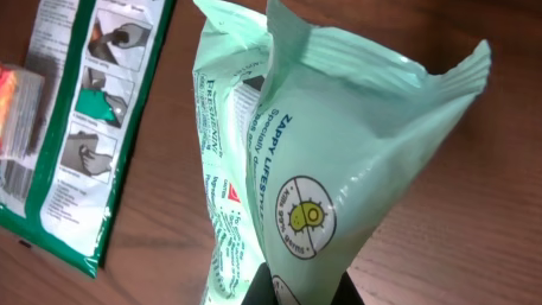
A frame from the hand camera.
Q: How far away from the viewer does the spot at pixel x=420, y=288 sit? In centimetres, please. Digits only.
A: 24.0
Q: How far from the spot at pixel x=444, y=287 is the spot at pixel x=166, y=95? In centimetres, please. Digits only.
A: 24.2
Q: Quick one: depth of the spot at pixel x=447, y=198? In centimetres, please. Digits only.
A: 23.4
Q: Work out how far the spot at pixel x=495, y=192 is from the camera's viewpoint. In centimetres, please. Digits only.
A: 22.4
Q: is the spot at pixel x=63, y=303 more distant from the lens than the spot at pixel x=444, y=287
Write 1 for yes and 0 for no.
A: 1
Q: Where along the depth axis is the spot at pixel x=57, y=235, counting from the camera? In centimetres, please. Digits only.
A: 33.5
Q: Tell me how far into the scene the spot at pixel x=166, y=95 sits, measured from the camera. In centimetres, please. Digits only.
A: 30.9
